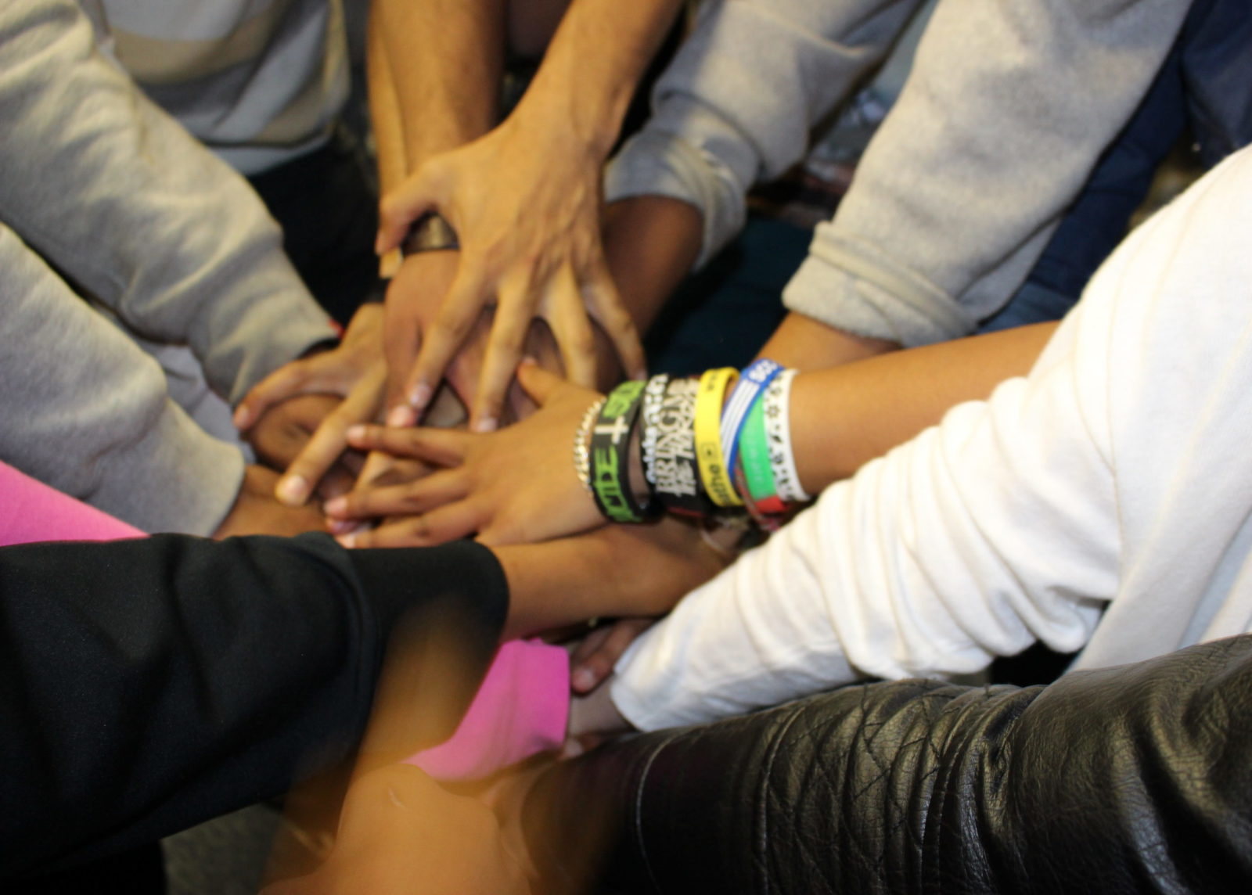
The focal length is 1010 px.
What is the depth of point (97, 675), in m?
0.271
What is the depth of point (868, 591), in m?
0.351
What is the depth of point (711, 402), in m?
0.430
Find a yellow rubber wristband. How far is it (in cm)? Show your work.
Position in the image: (714, 436)
Edges: (711, 369), (719, 506)
Size in the image = sqrt((719 - 711)**2 + (506 - 369)**2) = 137 px
Physical size ~ 5.8 cm
Depth = focal length * physical size / size in the image = 1010 * 5.8 / 137 = 42.8 cm
